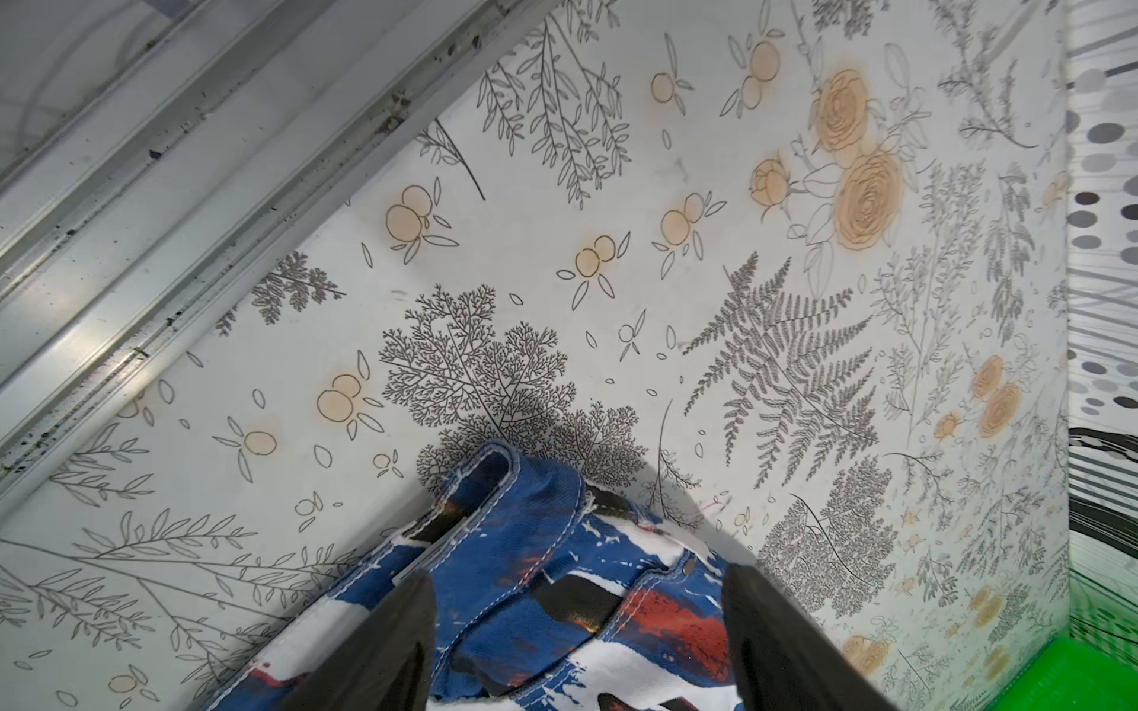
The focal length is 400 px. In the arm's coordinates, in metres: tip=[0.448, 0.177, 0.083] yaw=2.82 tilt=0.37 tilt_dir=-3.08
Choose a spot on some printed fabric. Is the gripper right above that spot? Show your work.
Printed fabric: at (578, 613)
Spot straight below the gripper: (522, 456)
Error right in the picture ≈ 0.024 m
Error up in the picture ≈ -0.088 m
Picture right, in the arm's axes = (cos(yaw), sin(yaw)) = (cos(2.82), sin(2.82)) = (-0.949, 0.316)
Picture up, in the arm's axes = (-sin(yaw), cos(yaw)) = (-0.316, -0.949)
Move = error right * picture right + error up * picture up = 0.024 * (-0.949, 0.316) + (-0.088) * (-0.316, -0.949) = (0.005, 0.091) m
Goal = tip + move = (0.448, 0.177) + (0.005, 0.091) = (0.453, 0.268) m
Length of the move = sqrt(0.005^2 + 0.091^2) = 0.091 m
Lined up (within 0.02 m)? 0.091 >= 0.02, so no
